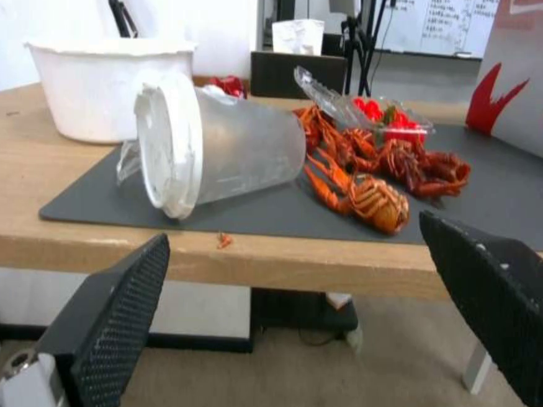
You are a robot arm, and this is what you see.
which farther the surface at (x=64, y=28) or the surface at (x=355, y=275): The surface at (x=64, y=28).
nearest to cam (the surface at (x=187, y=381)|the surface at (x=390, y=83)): The surface at (x=187, y=381).
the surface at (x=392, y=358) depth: 4.0 feet.
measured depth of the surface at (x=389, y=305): 4.7 feet.
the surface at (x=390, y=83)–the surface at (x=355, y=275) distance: 10.0 feet.
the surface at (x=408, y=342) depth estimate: 4.2 feet.
